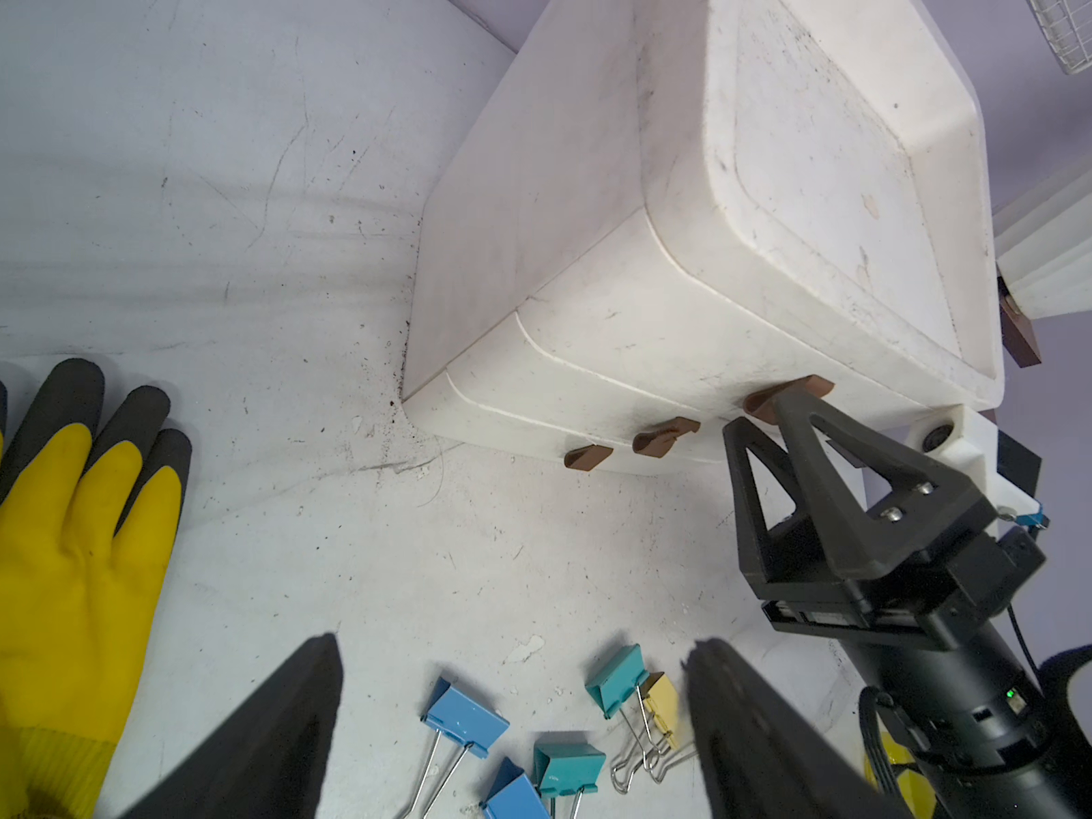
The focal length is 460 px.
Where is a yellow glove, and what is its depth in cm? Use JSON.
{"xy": [24, 544], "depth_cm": 19.6}
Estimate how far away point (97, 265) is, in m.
0.255
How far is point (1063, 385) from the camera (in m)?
0.589
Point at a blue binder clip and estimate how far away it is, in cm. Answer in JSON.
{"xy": [457, 718], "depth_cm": 28.8}
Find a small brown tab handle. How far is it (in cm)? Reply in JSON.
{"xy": [652, 441], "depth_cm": 29.1}
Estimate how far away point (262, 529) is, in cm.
26.6
